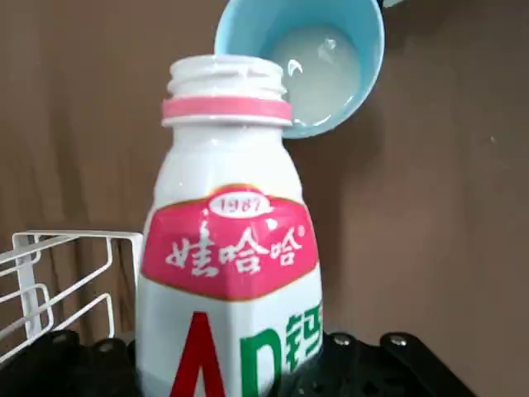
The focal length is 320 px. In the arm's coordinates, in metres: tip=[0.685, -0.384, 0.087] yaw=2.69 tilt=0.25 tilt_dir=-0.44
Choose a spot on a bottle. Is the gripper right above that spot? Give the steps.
Bottle: at (227, 273)
Spot straight below the gripper: (286, 255)
Gap right in the picture ≈ 0.017 m (as if seen from straight overhead; perspective puts the point's pixel left of the landing spot)
Gap up in the picture ≈ 0.042 m (as if seen from straight overhead; perspective puts the point's pixel below the landing spot)
Picture right, in the arm's axes = (cos(yaw), sin(yaw)) = (cos(2.69), sin(2.69)) = (-0.900, 0.436)
Picture up, in the arm's axes = (-sin(yaw), cos(yaw)) = (-0.436, -0.900)
Move = gap right × picture right + gap up × picture up = 0.017 × (-0.900, 0.436) + 0.042 × (-0.436, -0.900) = (-0.034, -0.030) m
Goal = tip + move = (0.685, -0.384) + (-0.034, -0.030) = (0.651, -0.414) m
Distance to move = √((-0.034)² + (-0.030)²) = 0.045 m
Lined up (within 0.02 m)? 0.045 ≥ 0.02, so no
